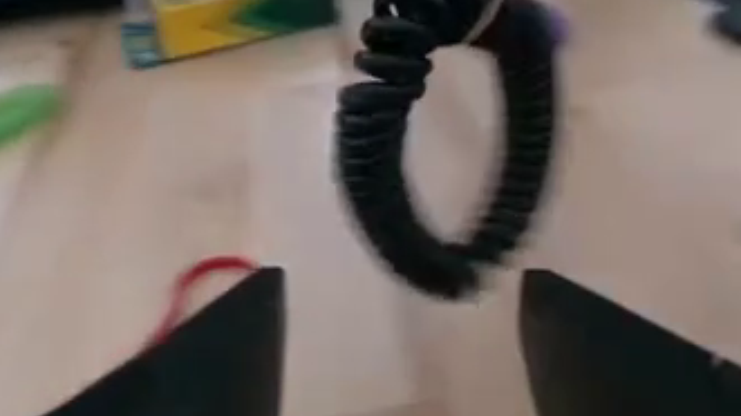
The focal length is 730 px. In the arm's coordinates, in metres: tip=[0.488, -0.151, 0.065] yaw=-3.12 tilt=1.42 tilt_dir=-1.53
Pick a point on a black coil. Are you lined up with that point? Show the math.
Black coil: at (433, 3)
Going straight down, the gripper lands at: (408, 307)
Offset right in the image ≈ 0.008 m
Offset up in the image ≈ 0.007 m
Image right, in the arm's axes = (cos(yaw), sin(yaw)) = (cos(-3.12), sin(-3.12)) = (-1.000, -0.022)
Image up, in the arm's axes = (-sin(yaw), cos(yaw)) = (0.022, -1.000)
Move = offset right · image right + offset up · image up = 0.008 · (-1.000, -0.022) + 0.007 · (0.022, -1.000) = (-0.008, -0.007) m
Target = tip + move = (0.488, -0.151) + (-0.008, -0.007) = (0.480, -0.158) m
Distance to move = √((-0.008)² + (-0.007)²) = 0.011 m
Lined up (within 0.02 m)? 0.011 < 0.02, so yes
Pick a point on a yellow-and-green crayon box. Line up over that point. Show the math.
Yellow-and-green crayon box: at (233, 3)
Going straight down, the gripper lands at: (408, 307)
Offset right in the image ≈ -0.070 m
Offset up in the image ≈ 0.288 m
Image right, in the arm's axes = (cos(yaw), sin(yaw)) = (cos(-3.12), sin(-3.12)) = (-1.000, -0.022)
Image up, in the arm's axes = (-sin(yaw), cos(yaw)) = (0.022, -1.000)
Move = offset right · image right + offset up · image up = -0.070 · (-1.000, -0.022) + 0.288 · (0.022, -1.000) = (0.076, -0.286) m
Target = tip + move = (0.488, -0.151) + (0.076, -0.286) = (0.564, -0.437) m
Distance to move = √(0.076² + (-0.286)²) = 0.296 m
Already lined up (within 0.02 m)? 0.296 ≥ 0.02, so no
